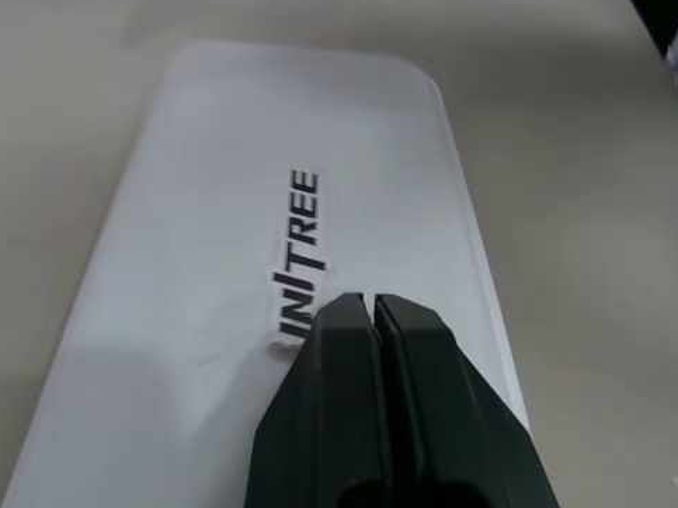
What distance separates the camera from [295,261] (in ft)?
0.386

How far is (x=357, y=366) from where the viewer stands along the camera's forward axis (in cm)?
7.0

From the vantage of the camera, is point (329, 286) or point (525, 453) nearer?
point (525, 453)

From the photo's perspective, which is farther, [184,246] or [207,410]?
[184,246]

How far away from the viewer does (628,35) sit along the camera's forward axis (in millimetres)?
270

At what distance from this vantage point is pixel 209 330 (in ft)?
0.341

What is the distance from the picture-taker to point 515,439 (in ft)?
0.213

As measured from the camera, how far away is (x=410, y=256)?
0.404ft

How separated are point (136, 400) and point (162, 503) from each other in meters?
0.019

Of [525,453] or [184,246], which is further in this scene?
[184,246]

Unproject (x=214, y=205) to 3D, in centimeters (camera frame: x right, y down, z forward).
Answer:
(-2.8, -1.1, 12.6)

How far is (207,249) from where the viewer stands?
11.7cm

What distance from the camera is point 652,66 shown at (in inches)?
9.91

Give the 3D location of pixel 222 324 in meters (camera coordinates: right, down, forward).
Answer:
(-0.022, 0.014, 0.105)

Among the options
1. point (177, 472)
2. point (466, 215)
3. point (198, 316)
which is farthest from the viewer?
point (466, 215)

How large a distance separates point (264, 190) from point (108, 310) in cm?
4.6

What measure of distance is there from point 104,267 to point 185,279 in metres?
0.017

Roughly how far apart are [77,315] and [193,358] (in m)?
0.024

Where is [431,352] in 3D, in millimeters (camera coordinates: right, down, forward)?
(12, 13, 73)

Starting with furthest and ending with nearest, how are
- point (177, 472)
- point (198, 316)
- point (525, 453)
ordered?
1. point (198, 316)
2. point (177, 472)
3. point (525, 453)

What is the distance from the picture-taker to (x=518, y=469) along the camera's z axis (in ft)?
0.203

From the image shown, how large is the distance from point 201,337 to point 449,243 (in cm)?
6.0

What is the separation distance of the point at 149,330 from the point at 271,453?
0.164 ft
